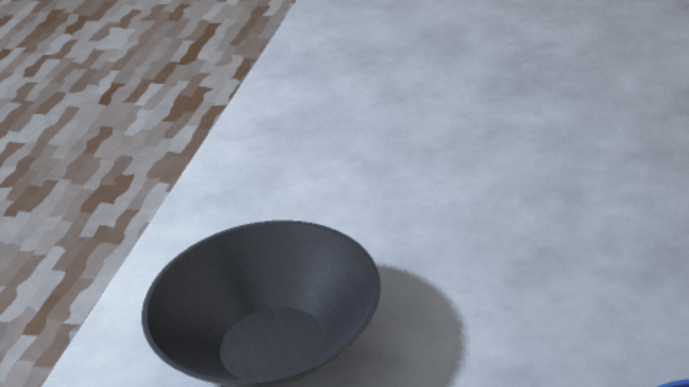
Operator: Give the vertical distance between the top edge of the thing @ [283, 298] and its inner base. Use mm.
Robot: 45
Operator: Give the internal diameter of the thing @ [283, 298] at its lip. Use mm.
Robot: 147
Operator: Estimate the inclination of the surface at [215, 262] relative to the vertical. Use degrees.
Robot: 38
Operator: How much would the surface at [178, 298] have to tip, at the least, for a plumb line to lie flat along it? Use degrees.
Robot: 39
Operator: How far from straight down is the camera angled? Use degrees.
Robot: 54
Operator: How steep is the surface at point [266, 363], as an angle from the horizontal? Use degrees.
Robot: 0
